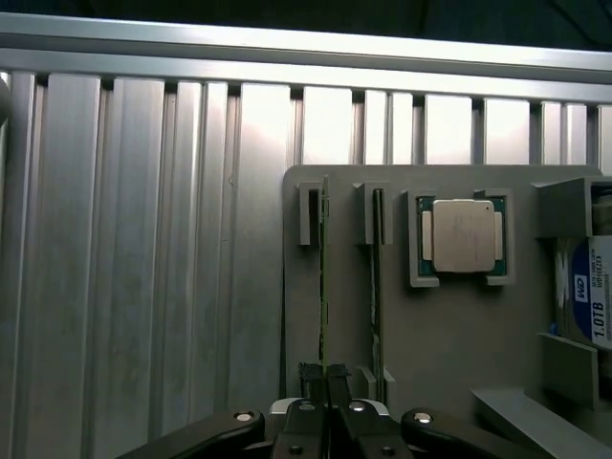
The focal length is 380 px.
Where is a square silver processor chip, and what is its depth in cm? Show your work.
Location: (462, 222)
Edge pixels: (464, 200), (464, 272)
Apparent size = 272 - 200 = 72 px
Actual size: about 4.2 cm
Distance from the camera = focal length * actual size / apparent size = 380 * 4.2 / 72 = 22.2 cm
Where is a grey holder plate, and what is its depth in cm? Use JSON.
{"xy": [462, 335], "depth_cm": 23.1}
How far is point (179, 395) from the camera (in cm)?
22.9
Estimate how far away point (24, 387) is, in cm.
22.4
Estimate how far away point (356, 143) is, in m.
0.243
